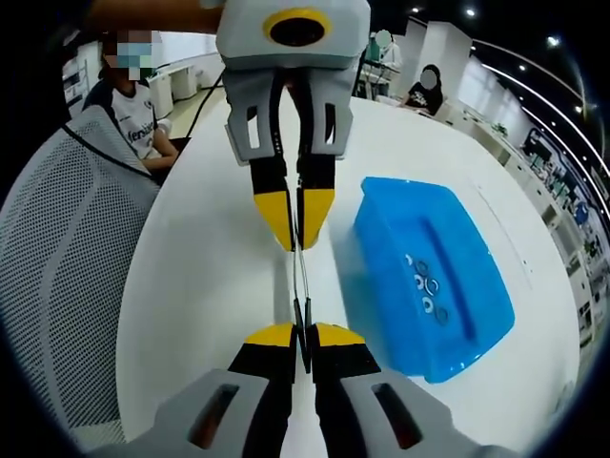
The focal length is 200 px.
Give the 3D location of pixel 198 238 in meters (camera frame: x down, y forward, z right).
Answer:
(0.004, 0.169, -0.101)

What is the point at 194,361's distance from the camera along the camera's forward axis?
0.105 m

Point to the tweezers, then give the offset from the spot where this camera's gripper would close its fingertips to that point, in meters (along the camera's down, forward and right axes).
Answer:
[300,277], offset (-0.027, 0.034, -0.009)

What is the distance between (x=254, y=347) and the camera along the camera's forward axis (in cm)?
7.5

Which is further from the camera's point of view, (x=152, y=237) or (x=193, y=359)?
(x=152, y=237)

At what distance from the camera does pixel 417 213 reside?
0.209 metres

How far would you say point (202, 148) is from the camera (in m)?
0.266

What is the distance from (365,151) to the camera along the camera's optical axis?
0.310 meters

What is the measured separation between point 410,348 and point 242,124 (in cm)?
17.2

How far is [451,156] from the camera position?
15.56 inches

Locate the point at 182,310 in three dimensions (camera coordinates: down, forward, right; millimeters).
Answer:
(60, 126, -96)

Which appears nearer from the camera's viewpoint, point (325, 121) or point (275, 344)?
point (275, 344)

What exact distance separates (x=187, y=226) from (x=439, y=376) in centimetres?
23.4

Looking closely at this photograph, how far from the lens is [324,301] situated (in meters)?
0.149

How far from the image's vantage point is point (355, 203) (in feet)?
0.730

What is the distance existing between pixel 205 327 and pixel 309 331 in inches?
3.09

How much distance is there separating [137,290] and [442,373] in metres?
0.233

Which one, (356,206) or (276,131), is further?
(356,206)

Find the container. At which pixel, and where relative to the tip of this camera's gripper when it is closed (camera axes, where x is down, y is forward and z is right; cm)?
(466, 239), offset (-5.5, 3.4, 16.0)
